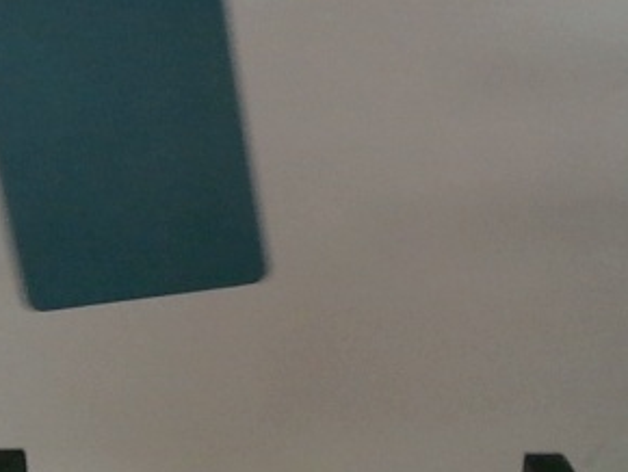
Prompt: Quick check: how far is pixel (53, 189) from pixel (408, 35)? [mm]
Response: 245 mm

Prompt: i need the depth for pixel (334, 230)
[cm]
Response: 54.6 cm

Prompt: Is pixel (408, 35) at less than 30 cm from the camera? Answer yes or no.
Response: No

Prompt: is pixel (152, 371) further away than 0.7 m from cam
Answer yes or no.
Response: No

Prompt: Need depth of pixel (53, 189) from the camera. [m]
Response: 0.537 m

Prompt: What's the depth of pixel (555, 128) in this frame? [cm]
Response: 52.8 cm

